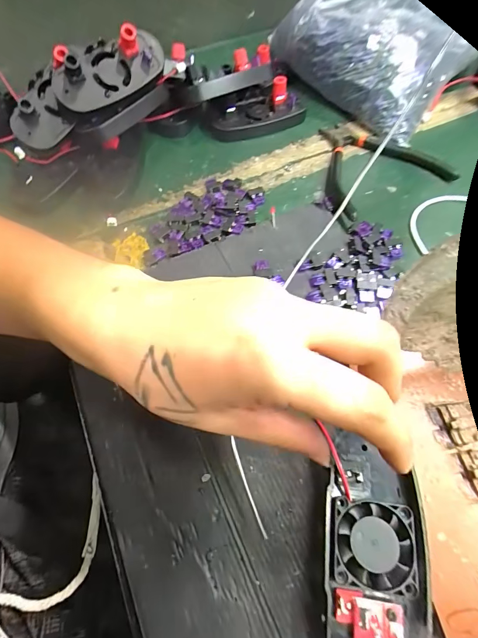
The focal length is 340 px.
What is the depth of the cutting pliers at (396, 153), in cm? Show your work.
Opposite edges: (326, 175), (459, 175)
True size parallel to the image plane ~ 13.8 cm
Size in the image = 459 - 326 = 133 px
Distance from the camera = focal length * true size / size in the image = 340 * 13.8 / 133 = 35.3 cm
